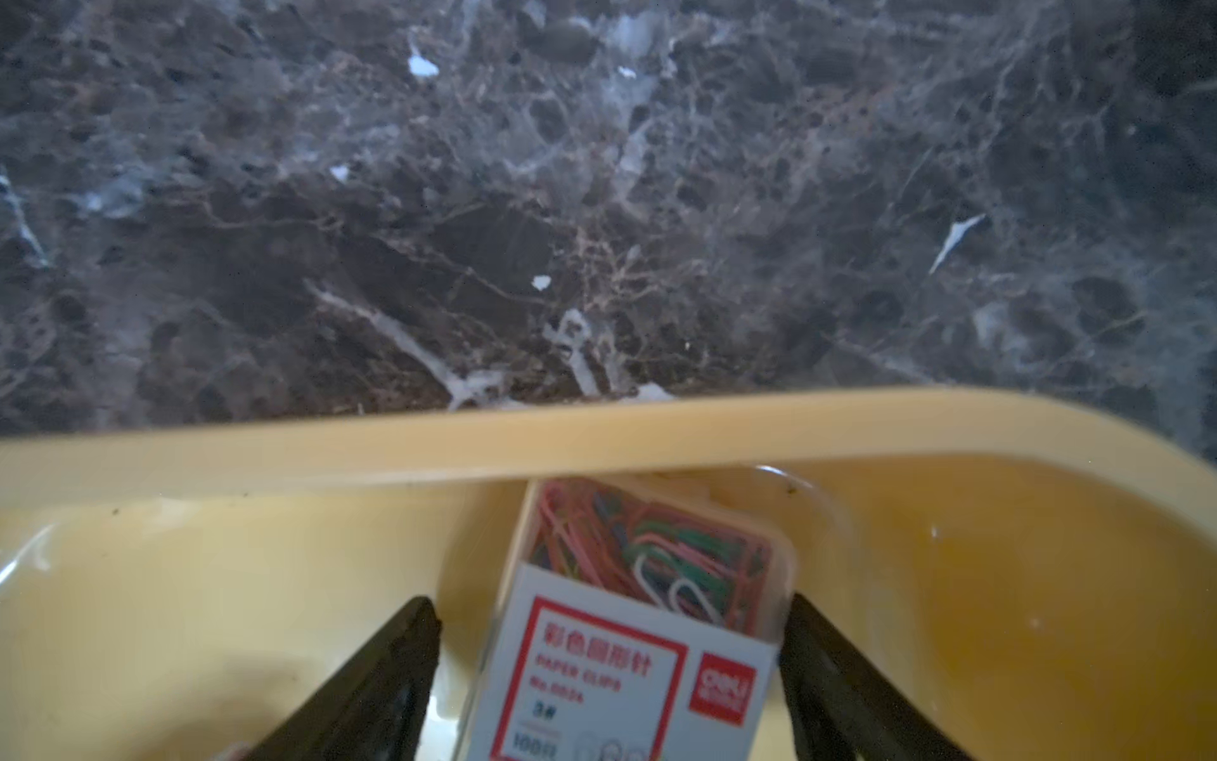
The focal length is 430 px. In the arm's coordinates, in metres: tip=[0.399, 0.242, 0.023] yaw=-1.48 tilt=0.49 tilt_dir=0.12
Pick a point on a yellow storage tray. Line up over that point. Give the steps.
Yellow storage tray: at (209, 559)
Going straight down, the gripper lands at: (609, 621)
Error right in the picture ≈ -0.095 m
Error up in the picture ≈ 0.010 m
Picture right, in the arm's axes = (cos(yaw), sin(yaw)) = (cos(-1.48), sin(-1.48)) = (0.091, -0.996)
Picture up, in the arm's axes = (-sin(yaw), cos(yaw)) = (0.996, 0.091)
Move = error right * picture right + error up * picture up = -0.095 * (0.091, -0.996) + 0.010 * (0.996, 0.091) = (0.001, 0.096) m
Target = tip + move = (0.399, 0.242) + (0.001, 0.096) = (0.400, 0.338) m
Distance to move = sqrt(0.001^2 + 0.096^2) = 0.096 m
Lined up before moving (within 0.02 m)? 0.096 >= 0.02, so no
